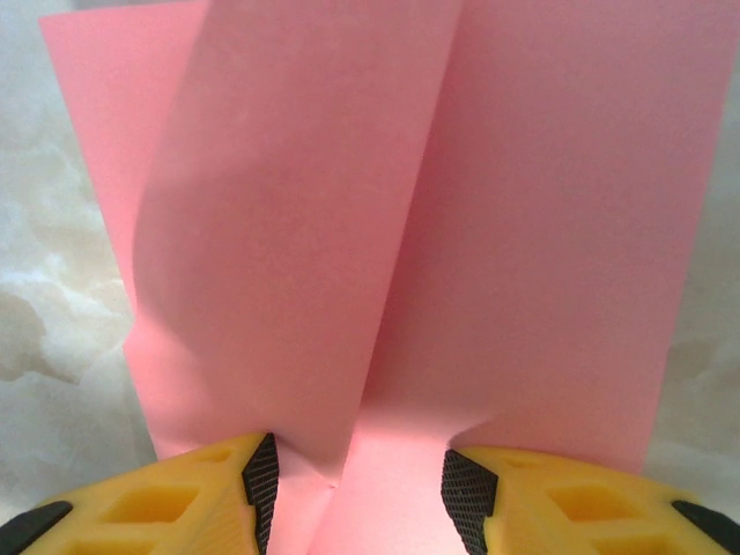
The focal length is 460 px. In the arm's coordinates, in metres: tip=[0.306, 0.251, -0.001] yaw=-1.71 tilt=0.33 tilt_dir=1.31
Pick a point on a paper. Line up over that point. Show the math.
Paper: at (527, 311)
Where the gripper would land: (375, 450)
Offset right in the image ≈ 0.025 m
Offset up in the image ≈ 0.036 m
Image right, in the arm's axes = (cos(yaw), sin(yaw)) = (cos(-1.71), sin(-1.71)) = (-0.139, -0.990)
Image up, in the arm's axes = (-sin(yaw), cos(yaw)) = (0.990, -0.139)
Move = offset right × image right + offset up × image up = 0.025 × (-0.139, -0.990) + 0.036 × (0.990, -0.139) = (0.032, -0.030) m
New position = tip + move = (0.306, 0.251) + (0.032, -0.030) = (0.338, 0.221) m
Distance to move = √(0.032² + (-0.030)²) = 0.044 m
Lined up before moving (within 0.02 m)? 0.044 ≥ 0.02, so no
